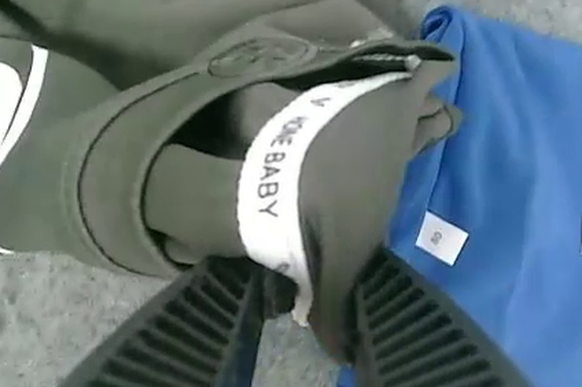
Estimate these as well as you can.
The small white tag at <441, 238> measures 1.7 cm across.
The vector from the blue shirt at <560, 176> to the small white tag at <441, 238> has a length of 5.9 cm.
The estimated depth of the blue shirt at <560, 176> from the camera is 25.0 cm.
